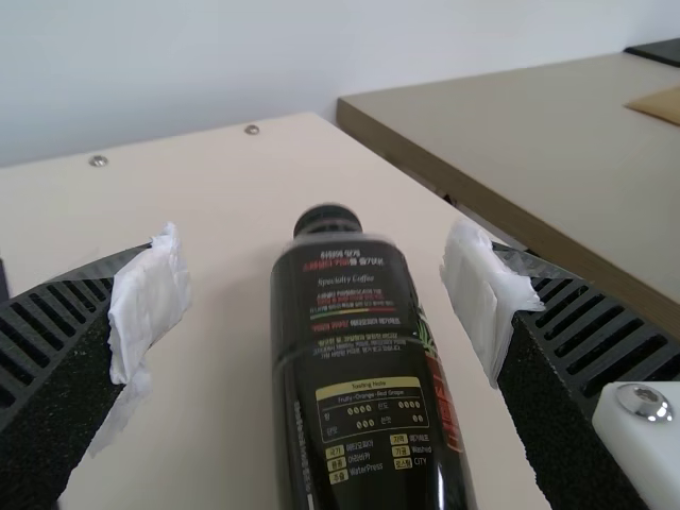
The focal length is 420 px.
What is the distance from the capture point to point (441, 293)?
0.862 feet

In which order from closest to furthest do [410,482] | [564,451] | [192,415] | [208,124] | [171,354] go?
[564,451] → [410,482] → [192,415] → [171,354] → [208,124]

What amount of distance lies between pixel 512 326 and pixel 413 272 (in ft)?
0.63

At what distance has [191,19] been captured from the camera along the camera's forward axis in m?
0.37

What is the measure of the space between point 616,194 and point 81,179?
0.49 meters

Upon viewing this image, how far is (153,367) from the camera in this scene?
0.20m

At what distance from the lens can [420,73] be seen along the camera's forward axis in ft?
1.93

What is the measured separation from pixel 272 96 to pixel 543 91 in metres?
0.44

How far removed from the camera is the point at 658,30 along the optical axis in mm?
931

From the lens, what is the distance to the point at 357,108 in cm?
51.2

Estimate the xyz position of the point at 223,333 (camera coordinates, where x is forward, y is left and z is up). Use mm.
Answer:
(220, 62, -41)

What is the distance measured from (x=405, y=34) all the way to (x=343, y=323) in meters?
0.51

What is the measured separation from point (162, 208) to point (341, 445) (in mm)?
237

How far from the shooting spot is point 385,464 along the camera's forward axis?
0.10 meters

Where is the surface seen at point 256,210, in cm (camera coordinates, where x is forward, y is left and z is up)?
(30.2, 6.1, 3.2)

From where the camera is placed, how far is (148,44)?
36.3 centimetres

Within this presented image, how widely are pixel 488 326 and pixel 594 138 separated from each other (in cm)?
55.3

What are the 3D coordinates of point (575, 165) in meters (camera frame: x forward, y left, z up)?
(0.466, -0.265, 0.101)

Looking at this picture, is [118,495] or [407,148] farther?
[407,148]

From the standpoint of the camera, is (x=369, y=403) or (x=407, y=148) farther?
(x=407, y=148)

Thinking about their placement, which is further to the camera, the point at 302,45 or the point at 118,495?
the point at 302,45

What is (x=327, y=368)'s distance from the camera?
123 mm

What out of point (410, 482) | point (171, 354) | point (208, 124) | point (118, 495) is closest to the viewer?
point (410, 482)
